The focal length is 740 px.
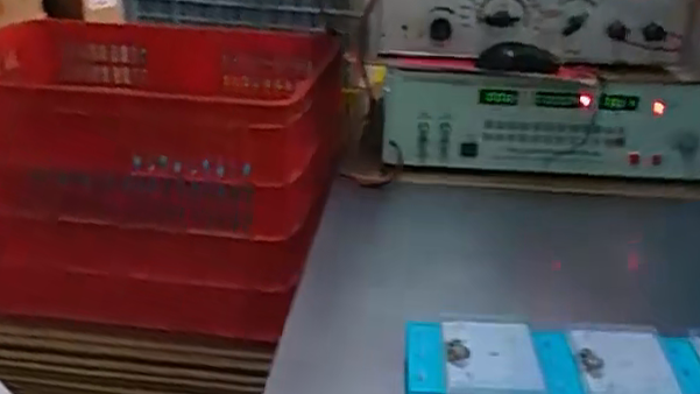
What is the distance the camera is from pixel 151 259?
111.2 centimetres

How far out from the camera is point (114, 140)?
1032mm

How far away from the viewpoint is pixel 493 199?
1116 mm

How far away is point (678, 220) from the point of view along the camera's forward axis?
3.527 feet

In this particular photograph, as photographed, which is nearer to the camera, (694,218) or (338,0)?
(694,218)

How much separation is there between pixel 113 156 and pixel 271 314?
0.318 meters

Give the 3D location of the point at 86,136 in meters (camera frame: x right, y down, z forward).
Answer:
(-0.367, -0.084, 1.044)

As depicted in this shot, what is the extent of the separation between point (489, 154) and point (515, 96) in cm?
9.9

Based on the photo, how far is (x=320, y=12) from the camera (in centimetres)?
172.3

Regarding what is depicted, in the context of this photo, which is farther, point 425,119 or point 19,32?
point 19,32

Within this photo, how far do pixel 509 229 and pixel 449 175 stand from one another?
12.2cm

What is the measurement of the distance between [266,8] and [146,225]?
33.63 inches

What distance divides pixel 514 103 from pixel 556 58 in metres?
0.106

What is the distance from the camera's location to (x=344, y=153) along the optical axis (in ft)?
3.727

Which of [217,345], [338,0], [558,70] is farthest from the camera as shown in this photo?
[338,0]

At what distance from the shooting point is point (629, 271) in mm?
1081

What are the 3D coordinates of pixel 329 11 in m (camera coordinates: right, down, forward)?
(-0.051, -0.444, 1.758)

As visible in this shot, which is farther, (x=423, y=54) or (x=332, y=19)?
(x=332, y=19)

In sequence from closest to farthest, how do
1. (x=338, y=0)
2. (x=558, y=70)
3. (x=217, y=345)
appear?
(x=558, y=70) → (x=217, y=345) → (x=338, y=0)

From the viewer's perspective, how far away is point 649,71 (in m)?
1.068

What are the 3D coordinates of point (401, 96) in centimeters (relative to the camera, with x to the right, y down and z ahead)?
(7.5, -14.9, 108.5)

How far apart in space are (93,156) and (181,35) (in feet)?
1.529

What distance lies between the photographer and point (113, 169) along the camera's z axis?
3.456 ft
